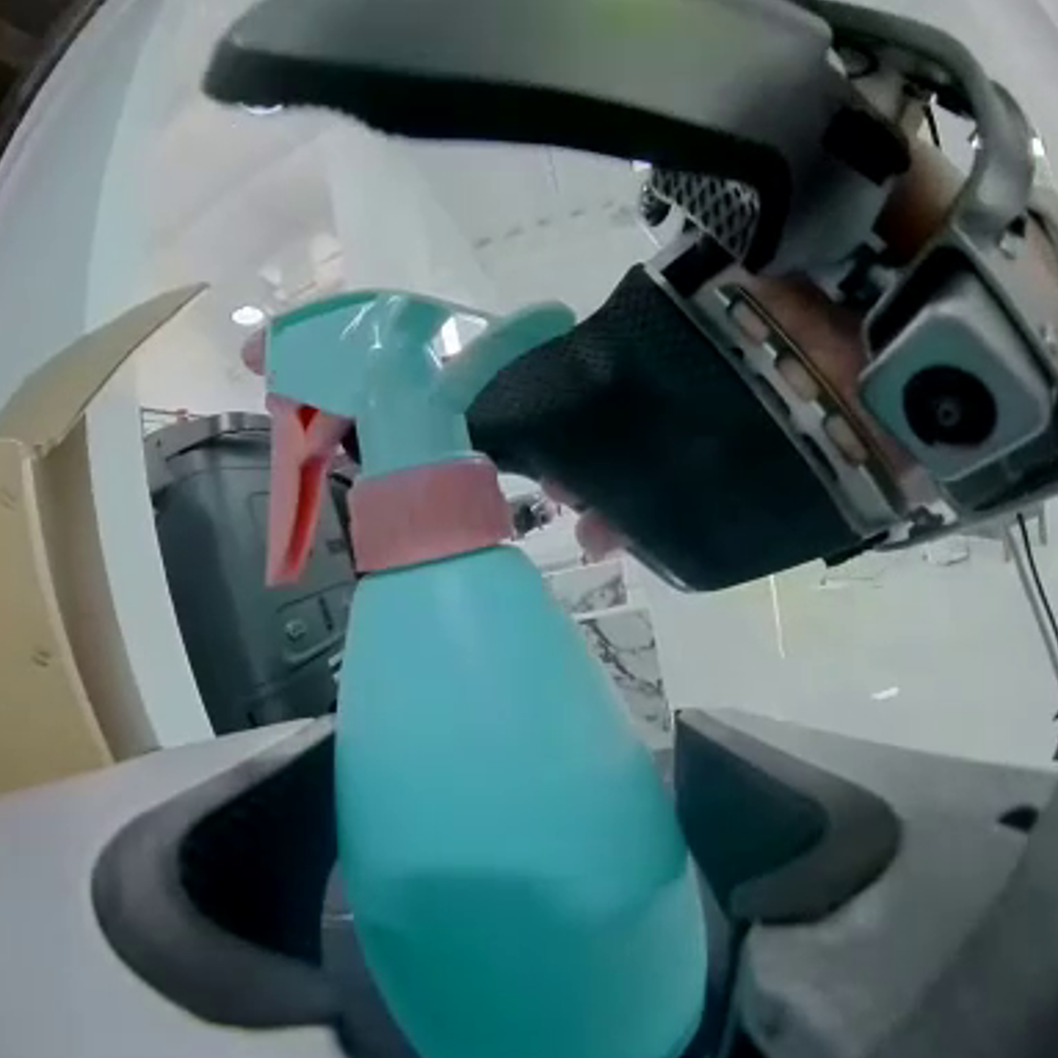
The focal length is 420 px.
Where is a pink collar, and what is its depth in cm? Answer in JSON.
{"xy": [421, 512], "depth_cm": 7.3}
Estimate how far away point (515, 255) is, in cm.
268.6
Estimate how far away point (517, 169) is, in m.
2.023
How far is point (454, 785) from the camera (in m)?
0.060
